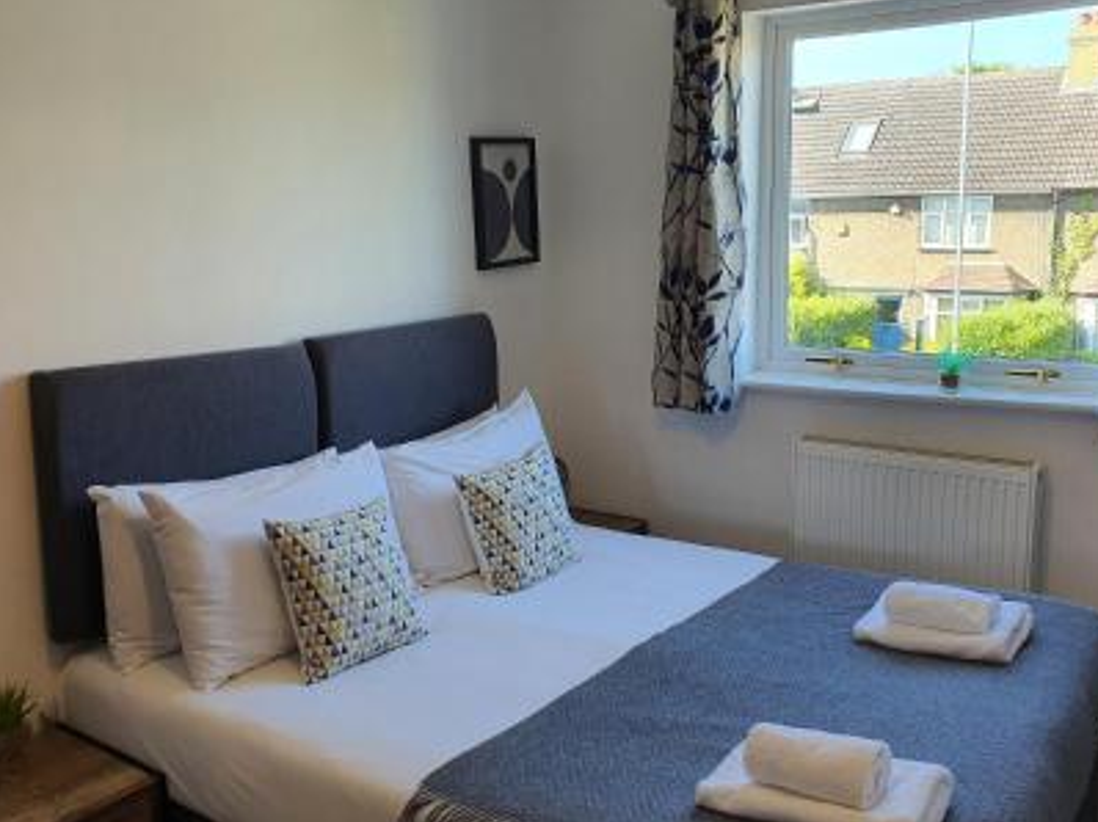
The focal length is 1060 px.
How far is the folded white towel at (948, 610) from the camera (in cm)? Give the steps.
Edges: (881, 599), (997, 616)
Physical span ≈ 25.9 cm
Span in the image = sqrt((997 - 881)^2 + (616 - 599)^2) = 117 px
Distance = focal length * physical span / span in the image = 1060 * 25.9 / 117 = 234.6 cm
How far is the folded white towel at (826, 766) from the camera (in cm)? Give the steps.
Edges: (742, 753), (889, 778)
Physical span ≈ 23.4 cm
Span in the image = sqrt((889 - 742)^2 + (778 - 753)^2) = 149 px
Distance = focal length * physical span / span in the image = 1060 * 23.4 / 149 = 166.5 cm
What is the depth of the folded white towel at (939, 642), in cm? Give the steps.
Edges: (853, 632), (1032, 632)
Physical span ≈ 38.5 cm
Span in the image = 1032 - 853 = 179 px
Distance = focal length * physical span / span in the image = 1060 * 38.5 / 179 = 228.0 cm
